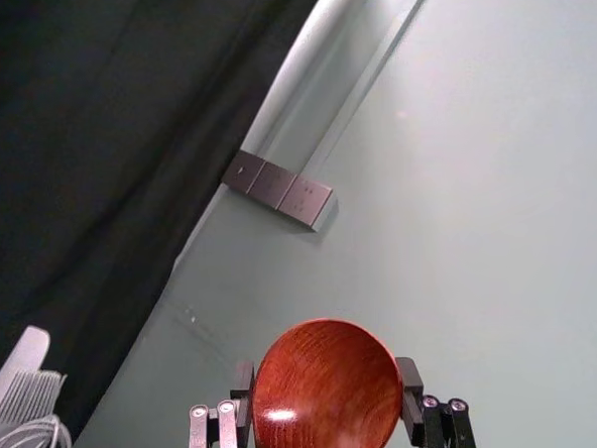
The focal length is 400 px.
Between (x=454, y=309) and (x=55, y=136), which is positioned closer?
(x=454, y=309)

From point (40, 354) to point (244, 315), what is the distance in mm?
558

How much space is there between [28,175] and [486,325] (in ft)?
2.726

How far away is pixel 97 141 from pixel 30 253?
25.0 centimetres

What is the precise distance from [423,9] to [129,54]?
0.626 m

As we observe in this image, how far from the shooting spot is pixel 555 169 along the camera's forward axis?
66.7 centimetres

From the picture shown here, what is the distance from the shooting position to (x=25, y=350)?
26.6 cm

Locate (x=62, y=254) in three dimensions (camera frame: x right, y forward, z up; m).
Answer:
(-0.475, 0.789, -0.062)

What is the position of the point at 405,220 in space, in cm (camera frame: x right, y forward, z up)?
(20.1, 74.2, 0.6)

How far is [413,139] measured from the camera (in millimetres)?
787

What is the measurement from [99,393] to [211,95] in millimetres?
697

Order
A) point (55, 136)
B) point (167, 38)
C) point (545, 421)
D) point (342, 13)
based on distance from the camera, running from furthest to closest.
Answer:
point (342, 13) > point (167, 38) > point (55, 136) > point (545, 421)

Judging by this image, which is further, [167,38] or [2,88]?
[167,38]

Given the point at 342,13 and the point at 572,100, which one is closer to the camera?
the point at 572,100

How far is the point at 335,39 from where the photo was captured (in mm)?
950

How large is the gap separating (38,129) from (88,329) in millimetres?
424

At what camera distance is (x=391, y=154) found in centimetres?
79.6

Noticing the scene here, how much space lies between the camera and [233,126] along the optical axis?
2.989 feet

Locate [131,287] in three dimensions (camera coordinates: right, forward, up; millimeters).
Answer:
(-367, 867, -139)

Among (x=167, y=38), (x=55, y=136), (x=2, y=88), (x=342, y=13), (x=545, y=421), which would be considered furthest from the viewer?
(x=342, y=13)

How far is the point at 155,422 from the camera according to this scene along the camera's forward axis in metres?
0.810

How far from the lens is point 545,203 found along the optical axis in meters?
0.657

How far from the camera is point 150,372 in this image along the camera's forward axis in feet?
2.803
